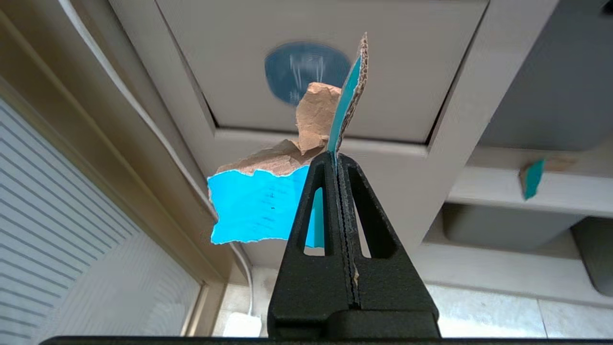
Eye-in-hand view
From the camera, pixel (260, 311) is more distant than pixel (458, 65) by 615mm.
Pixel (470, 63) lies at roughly 280mm from the camera.
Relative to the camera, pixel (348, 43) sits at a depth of 281mm.
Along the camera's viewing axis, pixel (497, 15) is 244mm out.
